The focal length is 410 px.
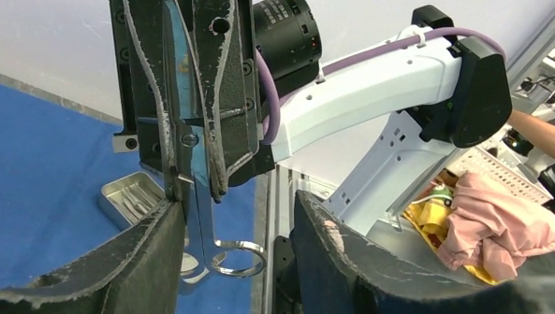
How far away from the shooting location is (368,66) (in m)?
0.359

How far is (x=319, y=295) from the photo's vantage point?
0.087m

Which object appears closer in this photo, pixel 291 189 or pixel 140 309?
pixel 140 309

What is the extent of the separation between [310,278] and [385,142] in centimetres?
39.6

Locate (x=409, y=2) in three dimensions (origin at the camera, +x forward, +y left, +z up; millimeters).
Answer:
(677, -215, 255)

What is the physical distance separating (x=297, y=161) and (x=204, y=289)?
38.9cm

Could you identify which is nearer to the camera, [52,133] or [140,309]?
[140,309]

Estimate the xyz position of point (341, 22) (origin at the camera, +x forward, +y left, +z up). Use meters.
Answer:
(0.696, -0.107, 0.229)

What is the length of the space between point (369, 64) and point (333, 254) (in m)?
0.299

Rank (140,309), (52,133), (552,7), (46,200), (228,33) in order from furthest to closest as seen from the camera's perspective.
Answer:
(552,7)
(52,133)
(46,200)
(228,33)
(140,309)

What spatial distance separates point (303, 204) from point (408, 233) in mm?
832

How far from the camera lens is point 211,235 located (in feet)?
0.489

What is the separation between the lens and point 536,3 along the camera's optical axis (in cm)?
68.3

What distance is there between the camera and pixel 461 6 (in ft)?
2.241

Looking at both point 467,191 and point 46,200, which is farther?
point 467,191

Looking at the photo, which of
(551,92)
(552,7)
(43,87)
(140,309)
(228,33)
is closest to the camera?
(140,309)

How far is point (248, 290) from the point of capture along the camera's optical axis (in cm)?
59.5

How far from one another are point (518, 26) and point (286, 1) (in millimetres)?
592

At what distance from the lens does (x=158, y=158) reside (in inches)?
7.68

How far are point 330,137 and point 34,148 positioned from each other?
544 millimetres

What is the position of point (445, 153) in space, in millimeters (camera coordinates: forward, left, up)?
(454, -180, 4)

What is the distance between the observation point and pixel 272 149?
0.342 m

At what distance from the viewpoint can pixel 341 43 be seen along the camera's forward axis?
717 millimetres
